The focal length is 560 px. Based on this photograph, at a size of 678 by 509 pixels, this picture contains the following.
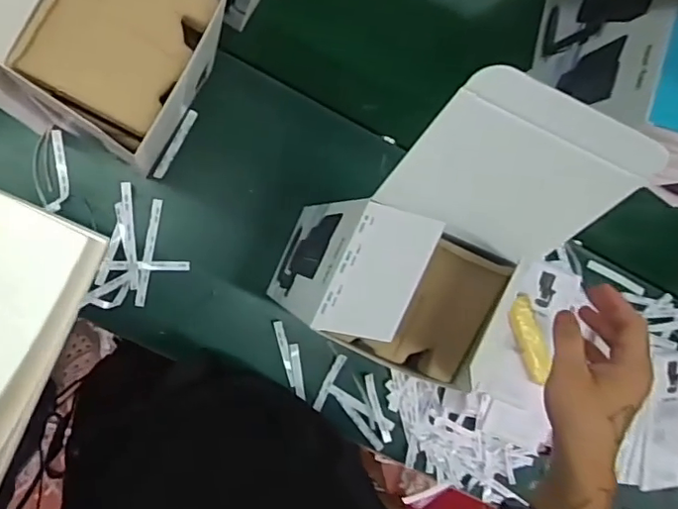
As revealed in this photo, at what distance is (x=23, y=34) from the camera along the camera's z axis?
0.374 m

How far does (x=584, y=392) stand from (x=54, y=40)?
0.487 meters

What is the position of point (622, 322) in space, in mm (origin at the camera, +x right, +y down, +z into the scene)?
(228, 55, 503)

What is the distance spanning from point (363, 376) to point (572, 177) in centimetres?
37.3

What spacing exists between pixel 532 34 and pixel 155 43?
0.542m

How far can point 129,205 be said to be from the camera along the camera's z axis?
2.003ft

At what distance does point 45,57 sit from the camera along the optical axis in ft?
1.305

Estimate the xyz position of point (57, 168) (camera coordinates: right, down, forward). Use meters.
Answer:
(-0.315, -0.096, 0.591)

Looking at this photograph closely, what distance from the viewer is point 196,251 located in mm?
637

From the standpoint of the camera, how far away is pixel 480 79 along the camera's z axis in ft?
1.200

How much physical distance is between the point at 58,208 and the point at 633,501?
80.0cm

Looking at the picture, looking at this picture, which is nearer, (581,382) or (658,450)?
(581,382)

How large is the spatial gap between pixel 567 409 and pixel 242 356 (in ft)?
1.126

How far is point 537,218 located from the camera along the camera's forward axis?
442mm

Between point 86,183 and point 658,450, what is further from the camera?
point 658,450

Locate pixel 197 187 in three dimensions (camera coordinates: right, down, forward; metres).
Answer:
(-0.164, -0.077, 0.633)

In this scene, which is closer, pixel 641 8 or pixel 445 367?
pixel 445 367

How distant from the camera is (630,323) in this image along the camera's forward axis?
0.494m

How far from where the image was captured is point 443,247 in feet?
1.536

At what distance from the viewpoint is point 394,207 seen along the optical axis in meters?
0.434

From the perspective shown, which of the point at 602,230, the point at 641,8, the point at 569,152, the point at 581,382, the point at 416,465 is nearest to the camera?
the point at 569,152

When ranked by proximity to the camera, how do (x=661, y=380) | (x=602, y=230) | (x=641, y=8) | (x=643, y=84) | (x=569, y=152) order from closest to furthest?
(x=569, y=152) < (x=643, y=84) < (x=641, y=8) < (x=661, y=380) < (x=602, y=230)

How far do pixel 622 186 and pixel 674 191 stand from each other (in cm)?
42.4
